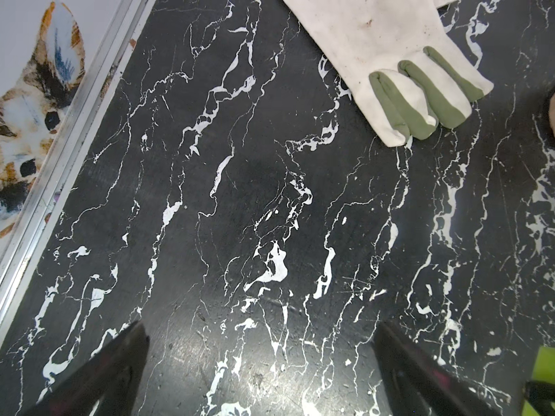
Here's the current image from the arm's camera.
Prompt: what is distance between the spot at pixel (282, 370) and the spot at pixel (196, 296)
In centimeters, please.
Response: They're about 11.3 centimeters apart.

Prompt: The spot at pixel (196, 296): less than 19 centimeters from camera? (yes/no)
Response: no

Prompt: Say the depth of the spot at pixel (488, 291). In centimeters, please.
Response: 26.1 centimeters.

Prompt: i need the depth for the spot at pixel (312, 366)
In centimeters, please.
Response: I'd say 24.2 centimeters.

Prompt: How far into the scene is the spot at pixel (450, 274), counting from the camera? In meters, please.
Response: Approximately 0.261 meters.

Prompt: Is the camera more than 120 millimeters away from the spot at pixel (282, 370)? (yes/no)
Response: yes

